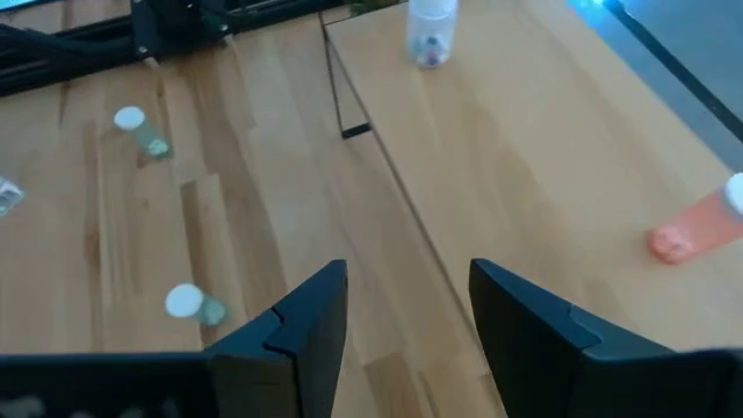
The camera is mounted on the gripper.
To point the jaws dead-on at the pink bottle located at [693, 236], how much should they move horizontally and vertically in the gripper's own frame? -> right by 6.0 inches, then down by 1.0 inches
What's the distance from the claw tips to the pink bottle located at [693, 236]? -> 6.8 inches
